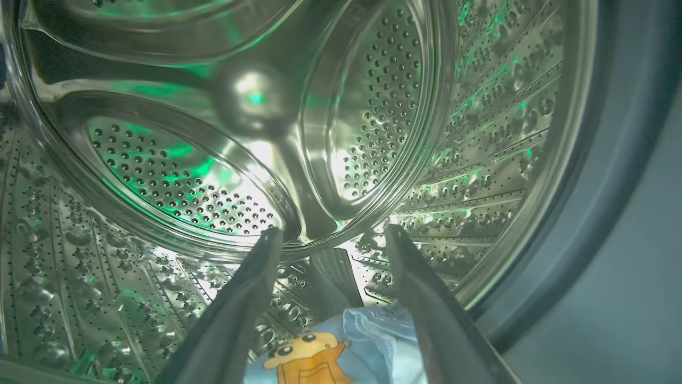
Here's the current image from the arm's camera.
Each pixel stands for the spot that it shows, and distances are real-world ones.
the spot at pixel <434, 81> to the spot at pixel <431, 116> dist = 1.6 inches.
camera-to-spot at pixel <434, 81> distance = 12.6 inches.
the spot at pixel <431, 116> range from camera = 13.3 inches.
